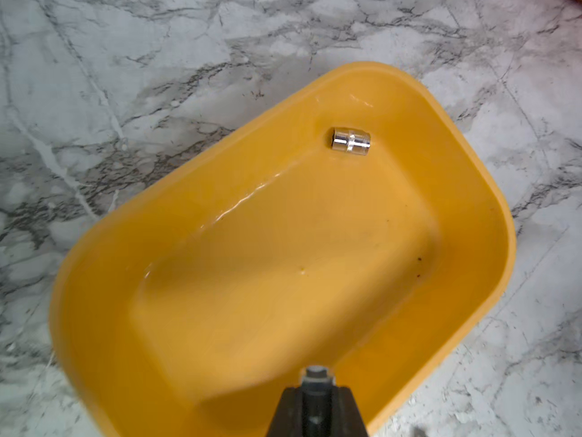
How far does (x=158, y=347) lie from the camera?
0.20 meters

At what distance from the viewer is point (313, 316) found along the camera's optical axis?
0.699 ft

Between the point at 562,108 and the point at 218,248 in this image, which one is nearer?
the point at 218,248

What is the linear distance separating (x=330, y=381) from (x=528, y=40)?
351 millimetres

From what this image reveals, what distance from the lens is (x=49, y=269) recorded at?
202 millimetres

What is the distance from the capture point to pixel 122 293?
0.19m

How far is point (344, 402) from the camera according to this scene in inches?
3.20

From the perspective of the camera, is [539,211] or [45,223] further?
[539,211]

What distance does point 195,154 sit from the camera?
225mm

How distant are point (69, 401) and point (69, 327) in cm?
7.8

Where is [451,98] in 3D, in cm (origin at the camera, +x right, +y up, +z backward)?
(14.0, 9.7, -25.6)

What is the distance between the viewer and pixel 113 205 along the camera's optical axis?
0.695 ft

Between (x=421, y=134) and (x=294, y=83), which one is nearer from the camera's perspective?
(x=421, y=134)

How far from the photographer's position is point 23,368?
0.630ft

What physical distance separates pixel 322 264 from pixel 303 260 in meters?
0.01

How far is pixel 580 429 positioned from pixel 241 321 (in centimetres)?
28.2

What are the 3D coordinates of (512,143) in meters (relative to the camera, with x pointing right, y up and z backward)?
(0.196, 0.062, -0.256)

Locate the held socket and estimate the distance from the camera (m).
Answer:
(317, 376), 0.085 m
